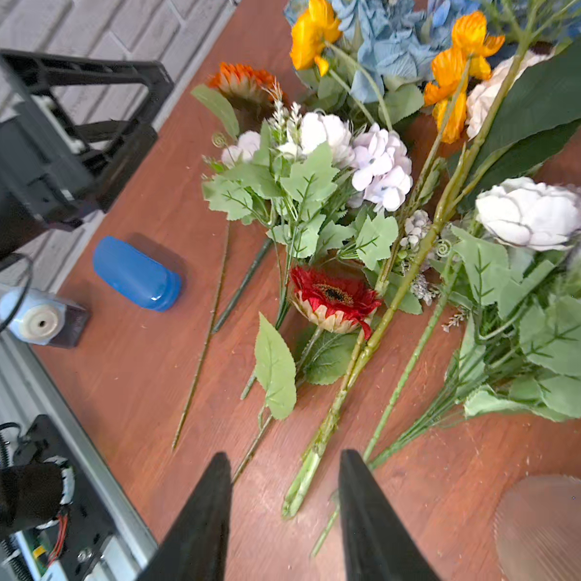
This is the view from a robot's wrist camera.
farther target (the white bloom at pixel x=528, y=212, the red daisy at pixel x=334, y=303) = The red daisy.
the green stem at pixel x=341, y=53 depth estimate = 13 inches.
